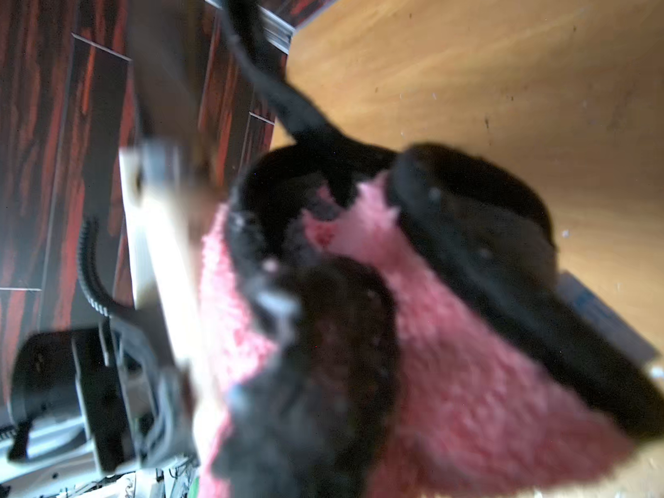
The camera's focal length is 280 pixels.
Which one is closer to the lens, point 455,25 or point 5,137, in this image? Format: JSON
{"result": "point 455,25"}
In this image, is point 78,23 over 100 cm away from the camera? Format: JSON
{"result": false}
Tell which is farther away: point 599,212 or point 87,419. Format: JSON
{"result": "point 599,212"}
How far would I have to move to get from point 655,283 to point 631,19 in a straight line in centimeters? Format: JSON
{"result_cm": 17.0}
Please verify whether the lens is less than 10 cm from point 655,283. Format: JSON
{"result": false}
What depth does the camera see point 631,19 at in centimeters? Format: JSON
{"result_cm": 19.7}
